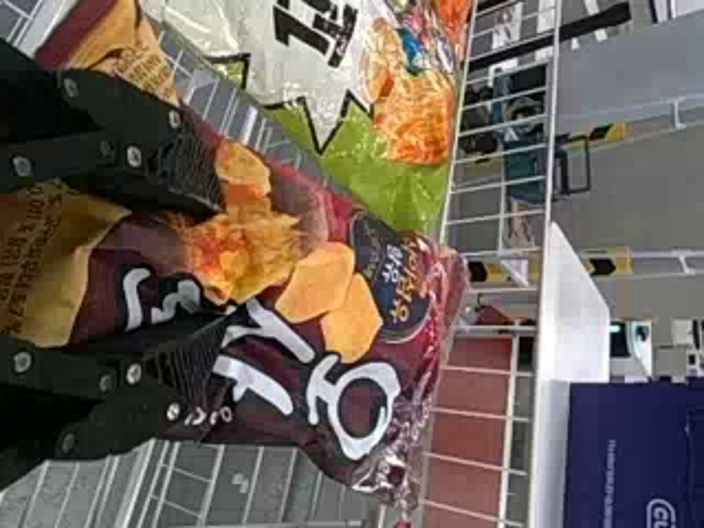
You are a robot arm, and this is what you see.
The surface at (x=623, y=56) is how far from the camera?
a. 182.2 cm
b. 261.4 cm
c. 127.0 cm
a
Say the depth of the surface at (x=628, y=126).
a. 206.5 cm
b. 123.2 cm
a
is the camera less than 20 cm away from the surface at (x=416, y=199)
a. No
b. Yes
a
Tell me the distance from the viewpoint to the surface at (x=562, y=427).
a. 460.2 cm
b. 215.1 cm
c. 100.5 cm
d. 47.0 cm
c
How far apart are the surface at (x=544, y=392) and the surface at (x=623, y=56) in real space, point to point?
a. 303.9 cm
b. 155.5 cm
b
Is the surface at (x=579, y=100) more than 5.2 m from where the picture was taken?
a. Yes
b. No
b
